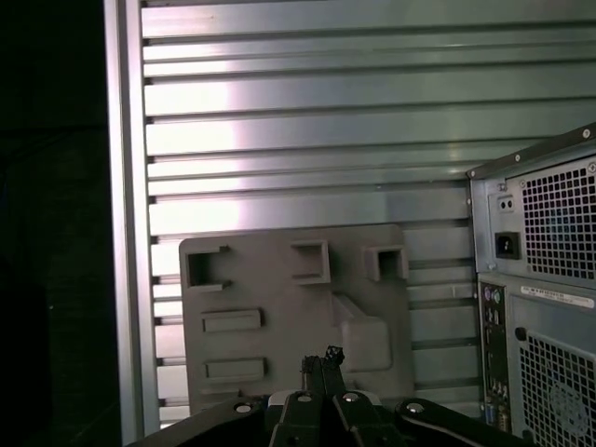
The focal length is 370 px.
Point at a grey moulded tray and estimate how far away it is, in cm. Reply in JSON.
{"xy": [272, 297], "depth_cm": 35.6}
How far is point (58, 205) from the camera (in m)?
1.19
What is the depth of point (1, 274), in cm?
115.4
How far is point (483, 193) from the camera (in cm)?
35.8
